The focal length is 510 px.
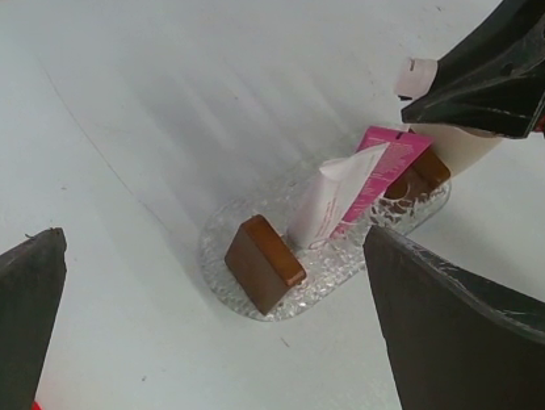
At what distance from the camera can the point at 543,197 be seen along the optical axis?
1.897ft

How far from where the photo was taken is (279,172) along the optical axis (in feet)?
1.667

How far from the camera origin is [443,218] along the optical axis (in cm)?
53.1

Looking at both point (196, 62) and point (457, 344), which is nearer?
point (457, 344)

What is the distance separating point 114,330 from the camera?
399mm

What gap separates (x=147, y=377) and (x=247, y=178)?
0.666 ft

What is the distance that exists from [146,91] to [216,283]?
0.705ft

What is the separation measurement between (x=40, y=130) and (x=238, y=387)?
290 millimetres

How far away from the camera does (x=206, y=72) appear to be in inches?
21.47

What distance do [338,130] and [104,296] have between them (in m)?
0.293

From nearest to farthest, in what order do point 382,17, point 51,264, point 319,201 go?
point 51,264, point 319,201, point 382,17

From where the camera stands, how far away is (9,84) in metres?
0.477

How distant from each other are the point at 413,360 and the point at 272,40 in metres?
0.524

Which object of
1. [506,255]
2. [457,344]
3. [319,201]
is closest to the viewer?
[457,344]

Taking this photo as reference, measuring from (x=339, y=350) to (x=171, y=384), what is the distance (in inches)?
5.57

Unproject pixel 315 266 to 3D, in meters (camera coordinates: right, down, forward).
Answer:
(0.034, 0.048, 0.418)

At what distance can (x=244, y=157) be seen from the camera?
1.662 feet

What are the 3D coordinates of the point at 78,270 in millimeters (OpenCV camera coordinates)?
(-160, 54, 412)

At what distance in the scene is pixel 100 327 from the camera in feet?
1.301

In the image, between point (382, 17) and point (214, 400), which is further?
point (382, 17)

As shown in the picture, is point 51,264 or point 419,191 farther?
point 419,191

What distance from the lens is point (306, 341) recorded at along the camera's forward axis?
0.437 metres

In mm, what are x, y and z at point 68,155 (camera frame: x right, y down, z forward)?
(-189, -45, 458)
